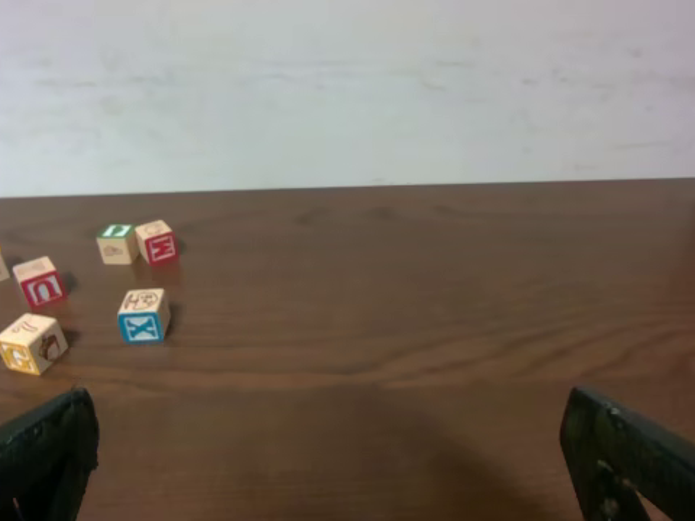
If image x increased to the left instead, would the x of the lettered block at (38, 277) minus the x of the drawing block at (144, 316) be negative or positive?
positive

To carry something from the lettered block at (38, 277) over to the drawing block at (144, 316), which direction in the camera image does the arm travel, right or left?
right

